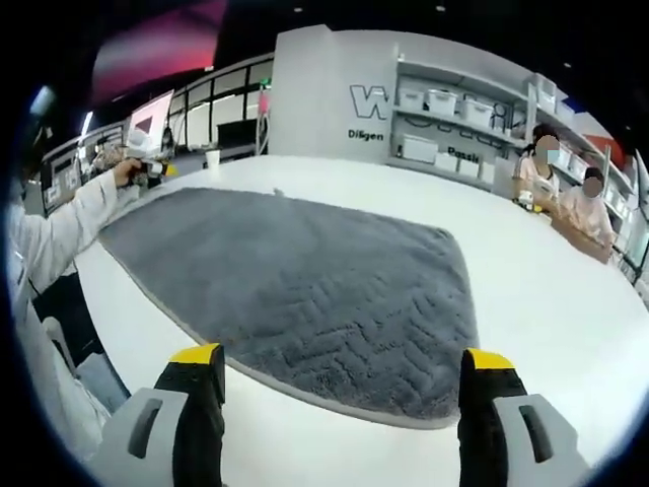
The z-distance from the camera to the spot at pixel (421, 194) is 588 mm.
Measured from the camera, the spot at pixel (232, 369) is 126 mm away.
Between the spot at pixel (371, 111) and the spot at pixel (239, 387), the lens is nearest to the spot at pixel (239, 387).
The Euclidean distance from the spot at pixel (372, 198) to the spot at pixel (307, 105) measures 2732 mm.
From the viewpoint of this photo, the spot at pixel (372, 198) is 489 mm away.
